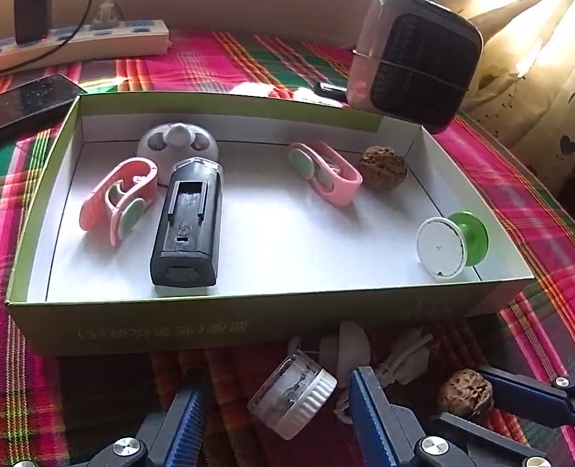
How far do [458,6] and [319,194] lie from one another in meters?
0.517

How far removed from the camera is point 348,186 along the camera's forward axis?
20.5 cm

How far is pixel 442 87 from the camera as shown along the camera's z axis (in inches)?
11.71

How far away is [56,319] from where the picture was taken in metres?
0.092

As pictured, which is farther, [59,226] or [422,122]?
[422,122]

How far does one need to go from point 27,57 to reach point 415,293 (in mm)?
394

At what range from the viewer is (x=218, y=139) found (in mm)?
225

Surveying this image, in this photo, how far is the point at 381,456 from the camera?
7.3 centimetres

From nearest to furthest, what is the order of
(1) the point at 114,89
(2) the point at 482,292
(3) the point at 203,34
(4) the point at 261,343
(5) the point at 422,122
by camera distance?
(4) the point at 261,343 < (2) the point at 482,292 < (1) the point at 114,89 < (5) the point at 422,122 < (3) the point at 203,34

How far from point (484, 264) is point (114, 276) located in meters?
0.205

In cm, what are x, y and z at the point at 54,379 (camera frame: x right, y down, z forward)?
(-8.5, 5.0, 10.4)

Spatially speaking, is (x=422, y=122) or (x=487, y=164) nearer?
(x=422, y=122)

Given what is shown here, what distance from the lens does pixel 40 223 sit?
0.119m

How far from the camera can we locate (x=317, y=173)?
0.213 m

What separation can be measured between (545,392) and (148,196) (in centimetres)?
20.1

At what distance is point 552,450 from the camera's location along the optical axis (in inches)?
5.15

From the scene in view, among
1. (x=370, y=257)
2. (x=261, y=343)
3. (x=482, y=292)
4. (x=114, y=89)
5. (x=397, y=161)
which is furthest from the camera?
(x=114, y=89)

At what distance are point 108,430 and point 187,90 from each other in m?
0.262

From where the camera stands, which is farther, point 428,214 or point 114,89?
point 114,89

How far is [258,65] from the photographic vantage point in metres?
0.370

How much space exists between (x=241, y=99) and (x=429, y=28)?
0.603 ft

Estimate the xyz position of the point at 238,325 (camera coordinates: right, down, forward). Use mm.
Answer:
(-17, 31, 120)

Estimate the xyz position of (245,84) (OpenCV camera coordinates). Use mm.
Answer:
(-38, -138, 313)
